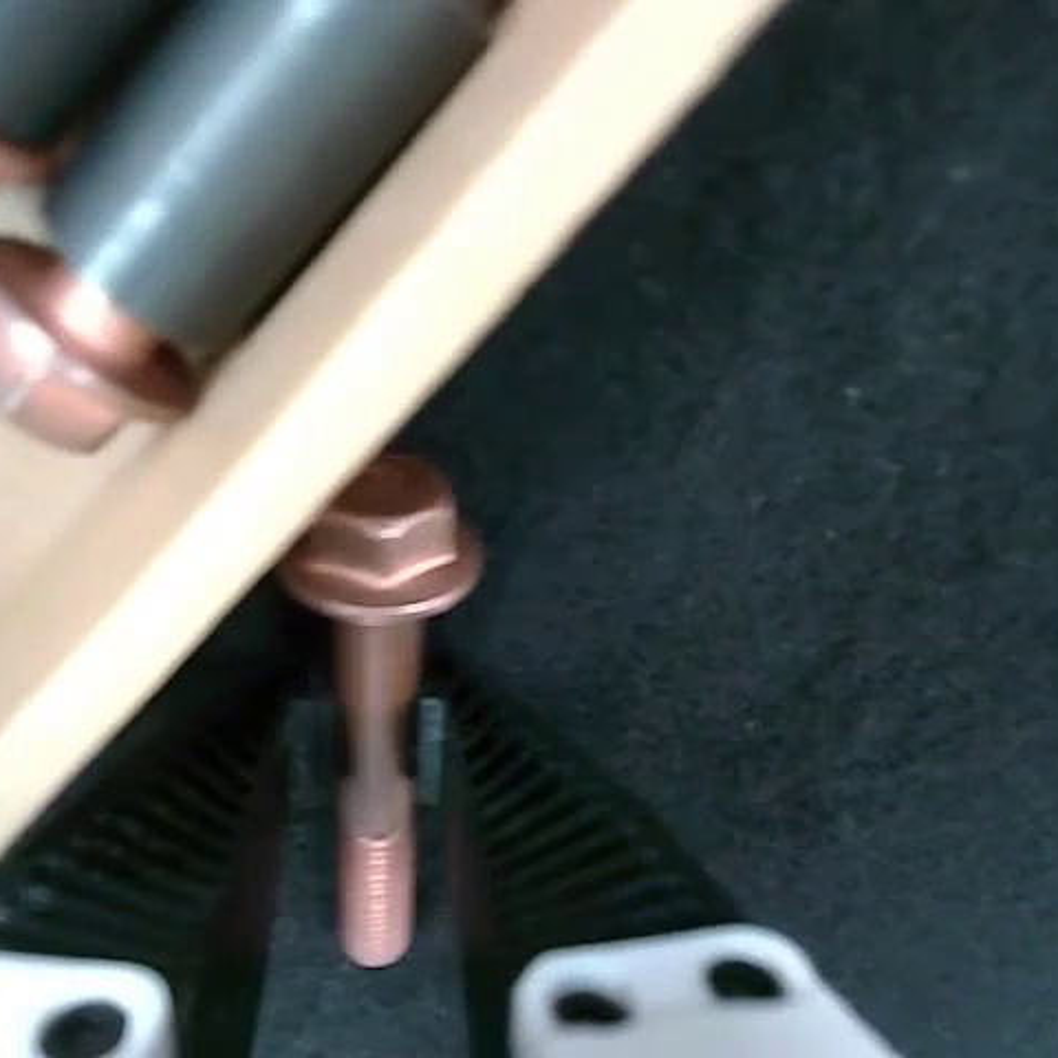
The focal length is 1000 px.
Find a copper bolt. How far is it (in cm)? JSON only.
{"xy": [58, 362], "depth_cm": 7.7}
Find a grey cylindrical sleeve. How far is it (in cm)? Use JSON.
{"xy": [267, 109], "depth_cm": 7.1}
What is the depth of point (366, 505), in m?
0.093
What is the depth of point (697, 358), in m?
0.102
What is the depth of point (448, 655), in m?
0.117
